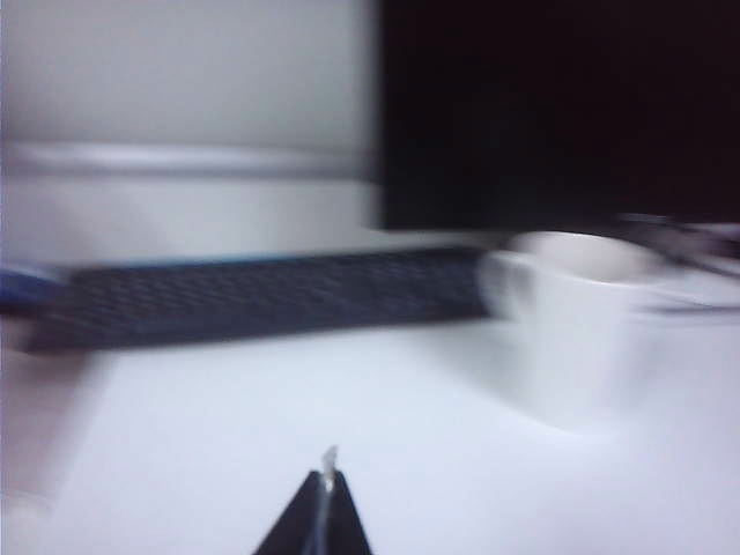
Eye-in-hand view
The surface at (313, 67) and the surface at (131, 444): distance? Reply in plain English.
The surface at (131, 444) lies at a distance from the surface at (313, 67) of about 43.9cm.
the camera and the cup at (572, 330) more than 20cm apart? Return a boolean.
true
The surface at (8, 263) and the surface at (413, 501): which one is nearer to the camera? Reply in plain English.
Between the surface at (8, 263) and the surface at (413, 501), the one more in the foreground is the surface at (413, 501).
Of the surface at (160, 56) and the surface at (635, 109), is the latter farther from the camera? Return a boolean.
false
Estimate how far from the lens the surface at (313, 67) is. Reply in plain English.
Looking through the camera, the surface at (313, 67) is about 59.9cm away.
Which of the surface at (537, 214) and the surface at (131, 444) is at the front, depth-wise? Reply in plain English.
Of the surface at (537, 214) and the surface at (131, 444), the one in front from the camera's view is the surface at (131, 444).
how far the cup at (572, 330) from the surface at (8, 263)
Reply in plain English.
The straight-line distance between the cup at (572, 330) and the surface at (8, 263) is 64.1cm.
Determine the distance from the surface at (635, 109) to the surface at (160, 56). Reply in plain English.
From the surface at (635, 109) to the surface at (160, 56) it is 48.2cm.
